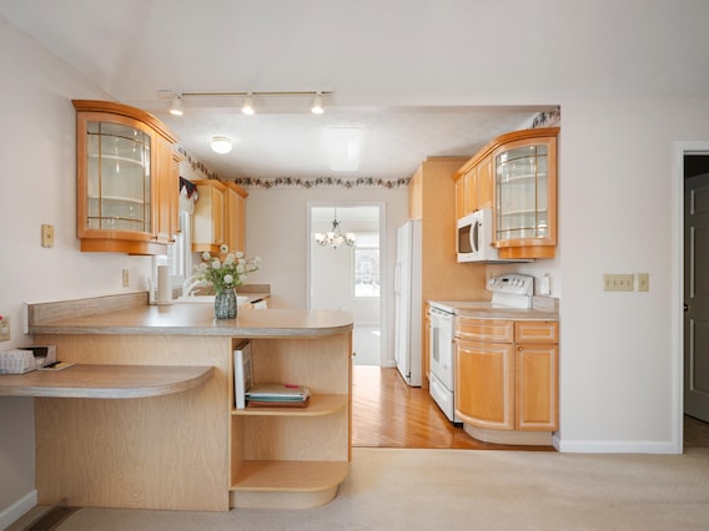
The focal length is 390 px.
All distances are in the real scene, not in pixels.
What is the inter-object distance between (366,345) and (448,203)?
3063 mm

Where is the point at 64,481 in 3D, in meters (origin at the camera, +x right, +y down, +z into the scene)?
(-1.47, 1.10, 1.92)

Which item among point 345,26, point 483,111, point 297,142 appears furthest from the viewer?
point 297,142

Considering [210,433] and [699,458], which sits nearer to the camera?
[210,433]

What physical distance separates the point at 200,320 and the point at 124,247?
73 centimetres

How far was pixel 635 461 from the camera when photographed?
2508mm

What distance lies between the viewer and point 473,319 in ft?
9.19

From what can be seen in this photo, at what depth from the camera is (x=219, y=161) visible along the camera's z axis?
173 inches

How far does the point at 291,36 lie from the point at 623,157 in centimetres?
229

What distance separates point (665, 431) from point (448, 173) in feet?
9.28

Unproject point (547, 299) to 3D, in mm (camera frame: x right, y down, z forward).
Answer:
(1392, 248, 2852)

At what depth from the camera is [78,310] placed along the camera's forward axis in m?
2.15

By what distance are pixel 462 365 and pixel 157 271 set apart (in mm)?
2450

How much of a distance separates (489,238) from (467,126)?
41.9 inches

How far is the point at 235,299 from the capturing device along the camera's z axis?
2205mm

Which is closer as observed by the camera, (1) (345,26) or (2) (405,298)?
(1) (345,26)

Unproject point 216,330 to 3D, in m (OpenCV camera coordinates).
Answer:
(-0.67, 0.32, 1.86)

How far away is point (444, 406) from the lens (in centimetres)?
322

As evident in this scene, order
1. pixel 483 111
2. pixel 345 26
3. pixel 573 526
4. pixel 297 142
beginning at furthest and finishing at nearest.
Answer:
pixel 297 142, pixel 483 111, pixel 345 26, pixel 573 526

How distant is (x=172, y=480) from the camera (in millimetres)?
1904

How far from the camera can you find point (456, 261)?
164 inches

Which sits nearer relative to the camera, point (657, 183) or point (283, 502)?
point (283, 502)

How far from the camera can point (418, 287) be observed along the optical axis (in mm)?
4175
